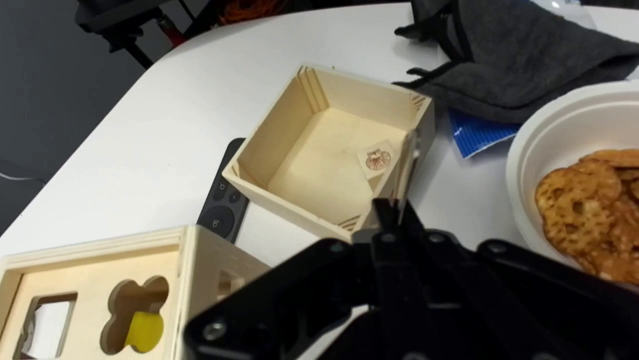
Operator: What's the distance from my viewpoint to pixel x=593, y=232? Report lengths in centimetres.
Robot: 23.4 cm.
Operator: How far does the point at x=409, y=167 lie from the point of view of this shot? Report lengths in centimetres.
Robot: 16.1 cm.
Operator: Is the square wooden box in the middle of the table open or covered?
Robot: It is open at the top.
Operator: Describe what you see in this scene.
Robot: A white table holds an open wooden box, a wooden shape-sorter-style box with cut-out holes, a dark remote control, and a white bowl of brown crackers or cookies. A dark grey cloth lies near the back with something blue beside it. The black gripper reaches in from the bottom of the view.
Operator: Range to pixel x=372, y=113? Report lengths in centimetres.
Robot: 34.6 cm.
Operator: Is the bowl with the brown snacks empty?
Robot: No, it has food in it.
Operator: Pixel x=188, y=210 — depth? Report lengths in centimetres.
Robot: 37.9 cm.
